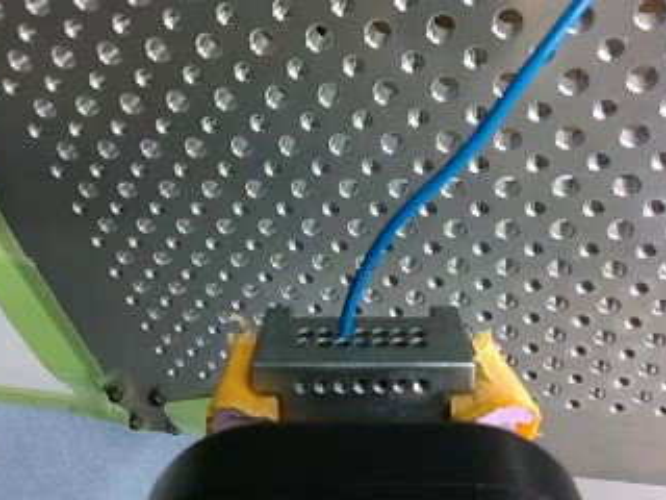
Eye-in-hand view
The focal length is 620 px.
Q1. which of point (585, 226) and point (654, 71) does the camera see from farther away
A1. Point (585, 226)

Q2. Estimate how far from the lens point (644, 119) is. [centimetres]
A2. 20.2 centimeters

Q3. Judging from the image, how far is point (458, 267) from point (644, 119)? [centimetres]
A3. 9.4 centimeters

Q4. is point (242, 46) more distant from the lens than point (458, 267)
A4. No

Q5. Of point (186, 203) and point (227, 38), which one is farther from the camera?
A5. Point (186, 203)

